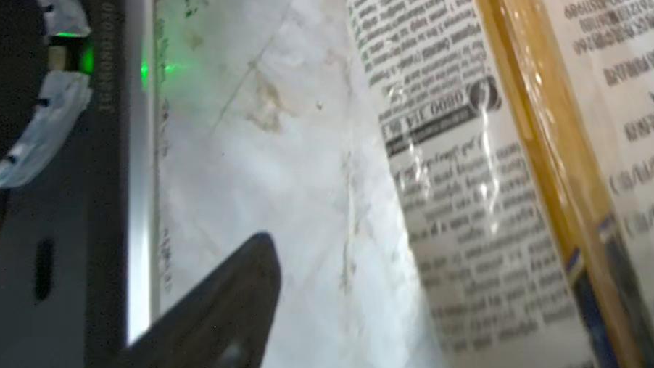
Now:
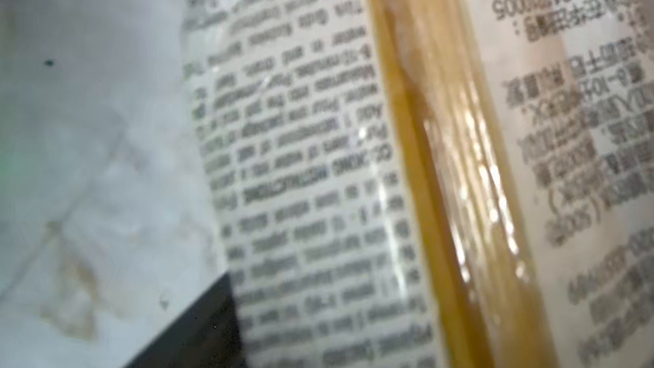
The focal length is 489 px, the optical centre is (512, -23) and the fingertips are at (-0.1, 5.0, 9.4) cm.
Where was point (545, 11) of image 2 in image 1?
out of view
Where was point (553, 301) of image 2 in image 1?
[553, 12]
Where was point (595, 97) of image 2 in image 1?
out of view
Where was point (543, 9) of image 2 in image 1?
out of view
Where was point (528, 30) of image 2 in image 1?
out of view
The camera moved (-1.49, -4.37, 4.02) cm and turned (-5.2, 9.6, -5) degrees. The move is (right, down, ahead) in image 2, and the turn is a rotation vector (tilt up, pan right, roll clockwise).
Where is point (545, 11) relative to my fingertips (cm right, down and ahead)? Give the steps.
In image 1: out of view, so can't triangulate
Estimated depth ≈ 7.9 cm
Right of the camera = (x − centre x) × depth / focal length = (545 − 512) × 7.9 / 489 = 0.5 cm
Down from the camera = (y − centre y) × depth / focal length = (11 − (-23)) × 7.9 / 489 = 0.5 cm
Offset = (right, down, depth) − fingertips = (0.5, 0.5, 7.9) − (-0.1, 5.0, 9.4) = (0.6, -4.5, -1.5) cm
Between the fingers? no
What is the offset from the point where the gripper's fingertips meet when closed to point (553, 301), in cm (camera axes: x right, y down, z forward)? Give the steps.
In image 1: (553, 12)
Lens distortion: small
With the camera's turn undone = (553, 12) rotated by (5.2, -9.6, 5) degrees = (470, -33)
Parallax in y = -33 − 301 = -334 px
Pixels from centre = -33 − (-23) = -10 px
Depth = (focal length × move down − pixels from centre × move ahead) / parallax = (489 × (-4.37) − (-10) × 4.02) / (-334) = (-2136.93 − (-40.2)) / (-334) = -2096.73 / (-334) = 6.3 cm
Right of the camera ≈ 0.5 cm
Down from the camera ≈ 3.9 cm
Offset = (right, down, depth) − fingertips = (0.5, 3.9, 6.3) − (-0.1, 5.0, 9.4) = (0.6, -1.1, -3.1) cm
Between the fingers? no
